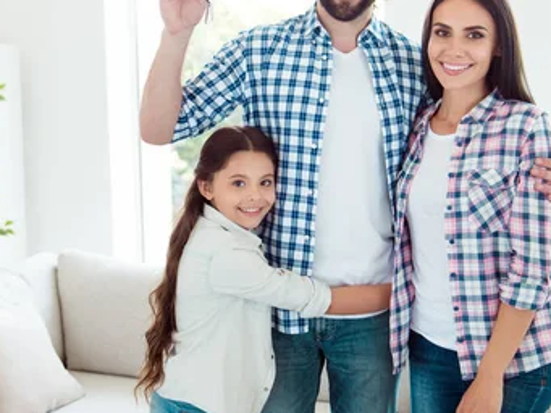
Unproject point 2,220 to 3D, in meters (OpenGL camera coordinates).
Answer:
(-1.25, -0.06, -3.86)

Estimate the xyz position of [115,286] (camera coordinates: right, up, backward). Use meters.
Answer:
(-0.57, -0.28, -3.03)

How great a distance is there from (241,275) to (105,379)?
151cm

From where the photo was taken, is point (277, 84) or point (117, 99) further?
point (117, 99)

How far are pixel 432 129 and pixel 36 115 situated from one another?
8.83 ft

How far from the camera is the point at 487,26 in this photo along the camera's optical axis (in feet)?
5.25

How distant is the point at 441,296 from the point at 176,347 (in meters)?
0.55

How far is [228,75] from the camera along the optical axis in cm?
176

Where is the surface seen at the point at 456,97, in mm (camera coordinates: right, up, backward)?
(348, 211, -1668)

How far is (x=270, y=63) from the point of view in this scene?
174 cm

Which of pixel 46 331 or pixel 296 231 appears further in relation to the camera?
pixel 46 331

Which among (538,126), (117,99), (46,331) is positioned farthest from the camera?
(117,99)

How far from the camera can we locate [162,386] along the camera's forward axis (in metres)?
1.76

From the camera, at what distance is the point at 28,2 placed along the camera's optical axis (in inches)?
153

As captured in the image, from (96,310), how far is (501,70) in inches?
73.9

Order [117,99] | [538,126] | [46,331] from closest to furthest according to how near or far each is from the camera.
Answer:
[538,126], [46,331], [117,99]

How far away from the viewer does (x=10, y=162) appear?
12.7 ft

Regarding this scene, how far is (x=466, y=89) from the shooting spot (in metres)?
1.65

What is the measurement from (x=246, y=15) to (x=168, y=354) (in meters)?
2.36

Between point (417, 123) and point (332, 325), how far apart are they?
17.3 inches

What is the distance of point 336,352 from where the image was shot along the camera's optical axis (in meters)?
1.75

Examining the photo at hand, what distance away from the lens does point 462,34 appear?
63.0 inches

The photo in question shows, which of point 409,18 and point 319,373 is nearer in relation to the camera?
point 319,373
